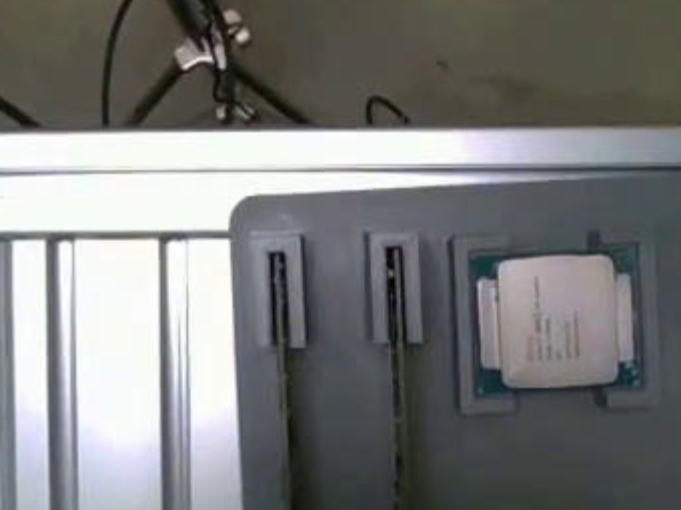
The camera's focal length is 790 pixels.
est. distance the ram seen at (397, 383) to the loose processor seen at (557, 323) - 54 millimetres
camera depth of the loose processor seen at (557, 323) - 255 millimetres
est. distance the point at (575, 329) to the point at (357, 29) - 946 millimetres
